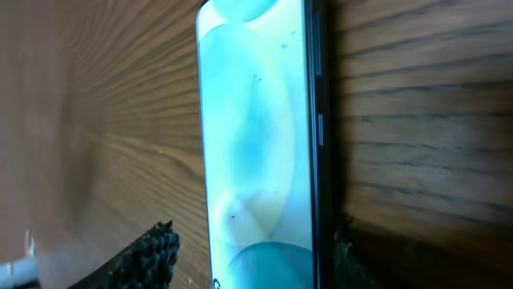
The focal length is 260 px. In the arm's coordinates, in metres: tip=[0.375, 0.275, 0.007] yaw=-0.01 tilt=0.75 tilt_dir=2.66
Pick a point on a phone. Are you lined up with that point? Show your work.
Phone: pixel (264, 105)
Spot straight below the gripper: (270, 229)
Error right in the image ~ -0.003 m
Error up in the image ~ 0.048 m
Image right, in the arm's axes = (cos(yaw), sin(yaw)) = (cos(-0.01), sin(-0.01)) = (1.000, -0.010)
Image up, in the arm's axes = (-sin(yaw), cos(yaw)) = (0.010, 1.000)
Move = error right * image right + error up * image up = -0.003 * (1.000, -0.010) + 0.048 * (0.010, 1.000) = (-0.003, 0.048) m
Target = tip + move = (0.375, 0.275) + (-0.003, 0.048) = (0.372, 0.323) m
Distance to move = sqrt((-0.003)**2 + 0.048**2) = 0.048 m
Lined up (within 0.02 m)? 0.048 >= 0.02, so no
